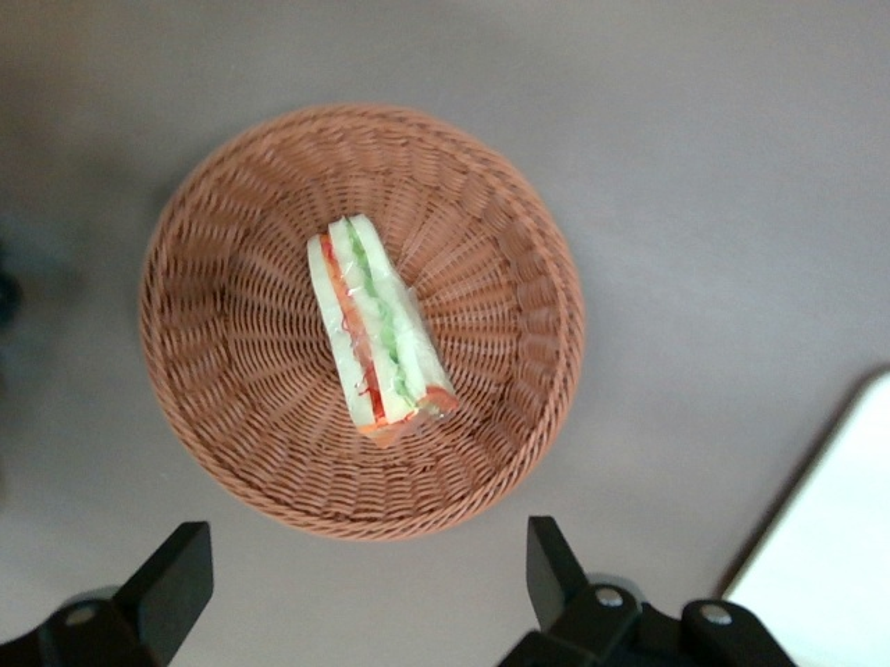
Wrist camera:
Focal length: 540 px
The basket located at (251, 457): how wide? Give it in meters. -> 0.291 meters
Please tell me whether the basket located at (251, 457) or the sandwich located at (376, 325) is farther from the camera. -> the basket
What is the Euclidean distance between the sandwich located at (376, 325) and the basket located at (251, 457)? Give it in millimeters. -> 165 millimeters
